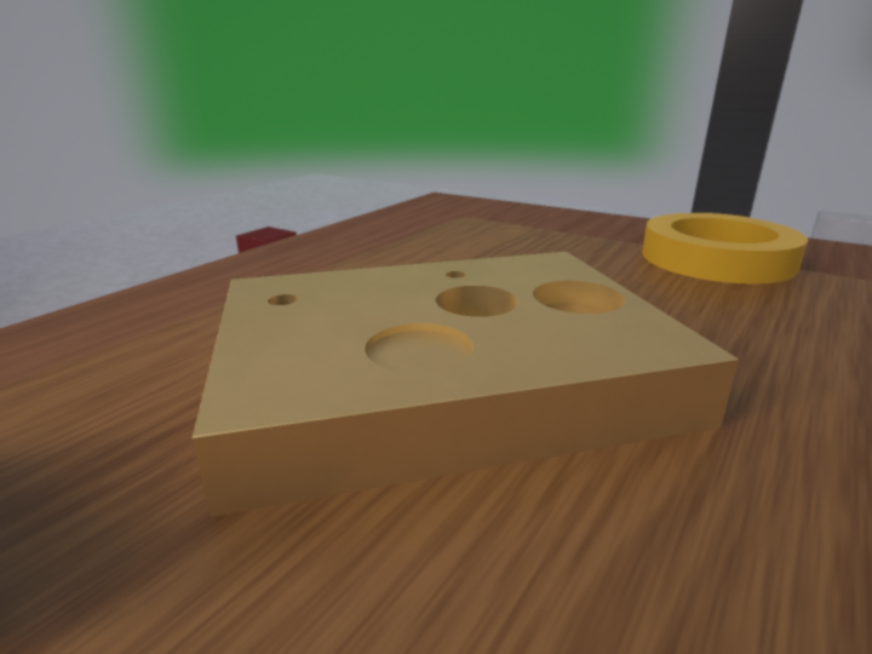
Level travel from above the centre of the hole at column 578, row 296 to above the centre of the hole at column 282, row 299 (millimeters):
148 millimetres
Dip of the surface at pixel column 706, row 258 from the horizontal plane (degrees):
90°
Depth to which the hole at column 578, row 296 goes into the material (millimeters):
13 millimetres
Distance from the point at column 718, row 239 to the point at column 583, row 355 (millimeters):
316 millimetres
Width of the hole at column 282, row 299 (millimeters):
15 millimetres
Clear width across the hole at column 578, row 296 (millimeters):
45 millimetres
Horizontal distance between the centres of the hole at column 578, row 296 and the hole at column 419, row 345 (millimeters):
96 millimetres
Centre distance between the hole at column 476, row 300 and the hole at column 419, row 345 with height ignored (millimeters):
57 millimetres
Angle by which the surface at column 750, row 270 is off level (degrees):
90°
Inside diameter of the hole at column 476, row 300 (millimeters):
41 millimetres
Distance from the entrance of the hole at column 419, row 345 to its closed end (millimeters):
4 millimetres
